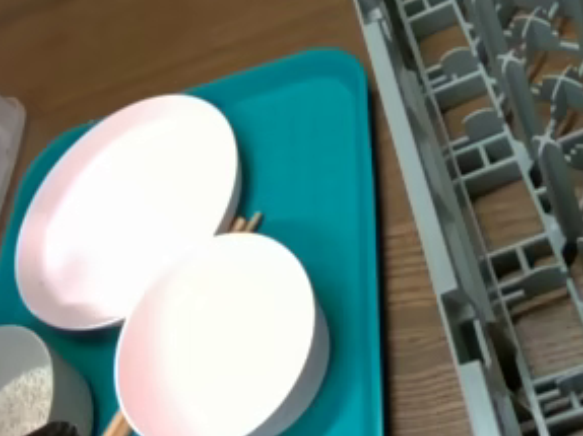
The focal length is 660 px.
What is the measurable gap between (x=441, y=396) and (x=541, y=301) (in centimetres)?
7.1

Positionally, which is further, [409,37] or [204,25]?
[204,25]

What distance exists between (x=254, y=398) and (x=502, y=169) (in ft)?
0.615

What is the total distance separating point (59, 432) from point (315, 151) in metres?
0.366

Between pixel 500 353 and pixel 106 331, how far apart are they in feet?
0.901

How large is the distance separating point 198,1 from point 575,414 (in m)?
0.489

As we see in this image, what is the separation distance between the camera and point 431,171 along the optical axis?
0.295m

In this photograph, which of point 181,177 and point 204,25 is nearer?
point 181,177

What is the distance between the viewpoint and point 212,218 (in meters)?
0.446

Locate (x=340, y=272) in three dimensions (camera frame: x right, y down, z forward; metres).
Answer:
(0.030, 0.033, 0.393)

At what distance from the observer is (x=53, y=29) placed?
2.338ft

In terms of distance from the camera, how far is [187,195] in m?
0.482

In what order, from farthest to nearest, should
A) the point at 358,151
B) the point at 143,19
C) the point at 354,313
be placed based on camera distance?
the point at 143,19 → the point at 358,151 → the point at 354,313

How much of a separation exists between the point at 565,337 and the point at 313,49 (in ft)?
0.975

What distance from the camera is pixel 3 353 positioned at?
446 millimetres

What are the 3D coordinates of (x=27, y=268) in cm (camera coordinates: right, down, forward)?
(-18.4, 3.6, 50.4)

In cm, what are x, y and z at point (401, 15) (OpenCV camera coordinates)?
(7.7, -14.2, 45.3)

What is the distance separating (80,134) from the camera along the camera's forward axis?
576 millimetres

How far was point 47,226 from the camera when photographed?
52.7 centimetres

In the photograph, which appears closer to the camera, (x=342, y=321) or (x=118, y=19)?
(x=342, y=321)

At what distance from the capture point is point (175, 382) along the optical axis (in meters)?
0.385

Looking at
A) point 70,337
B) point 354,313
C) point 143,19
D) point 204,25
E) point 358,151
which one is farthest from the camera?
point 143,19

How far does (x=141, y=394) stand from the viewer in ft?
1.216
